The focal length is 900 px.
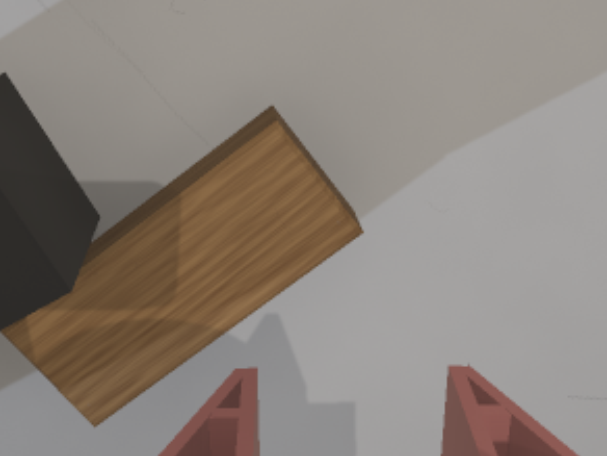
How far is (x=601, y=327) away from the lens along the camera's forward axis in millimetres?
271

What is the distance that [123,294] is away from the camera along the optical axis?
0.231 meters

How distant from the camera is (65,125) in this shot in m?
0.237

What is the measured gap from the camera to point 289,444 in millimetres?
275

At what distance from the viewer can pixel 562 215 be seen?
258 mm

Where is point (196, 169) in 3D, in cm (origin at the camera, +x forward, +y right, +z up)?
(23.4, -2.8, 1.5)

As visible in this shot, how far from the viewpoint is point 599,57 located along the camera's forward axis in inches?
9.58

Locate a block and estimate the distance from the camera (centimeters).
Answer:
(188, 267), 23.0 centimeters

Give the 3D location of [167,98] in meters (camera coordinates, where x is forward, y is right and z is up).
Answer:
(0.237, -0.036, 0.034)

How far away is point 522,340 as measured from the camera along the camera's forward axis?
0.270 metres

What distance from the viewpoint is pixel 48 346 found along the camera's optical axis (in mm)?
234
